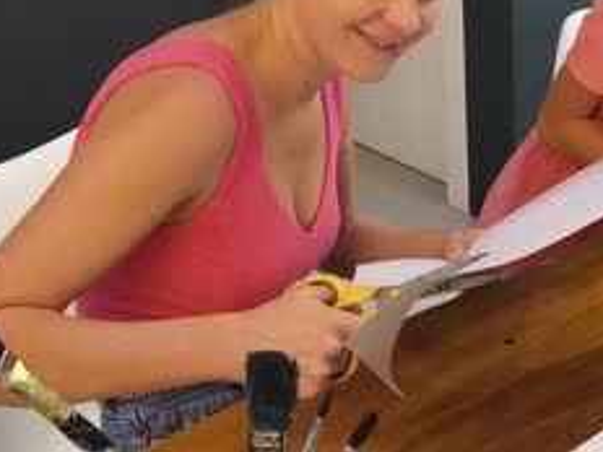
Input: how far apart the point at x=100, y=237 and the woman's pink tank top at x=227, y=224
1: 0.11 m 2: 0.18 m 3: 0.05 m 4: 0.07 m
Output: 2
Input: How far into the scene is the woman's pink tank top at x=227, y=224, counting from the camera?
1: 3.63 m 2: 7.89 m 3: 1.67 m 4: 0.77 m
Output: 3
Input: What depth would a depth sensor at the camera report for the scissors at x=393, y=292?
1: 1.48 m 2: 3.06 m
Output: 1
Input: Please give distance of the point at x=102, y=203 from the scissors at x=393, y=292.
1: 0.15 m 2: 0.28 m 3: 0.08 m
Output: 2
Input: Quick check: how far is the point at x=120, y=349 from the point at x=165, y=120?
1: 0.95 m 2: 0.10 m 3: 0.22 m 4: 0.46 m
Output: 3
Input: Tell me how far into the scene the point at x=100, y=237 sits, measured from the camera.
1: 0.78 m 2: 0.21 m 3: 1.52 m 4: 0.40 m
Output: 3
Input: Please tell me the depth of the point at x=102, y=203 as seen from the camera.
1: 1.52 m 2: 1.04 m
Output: 1
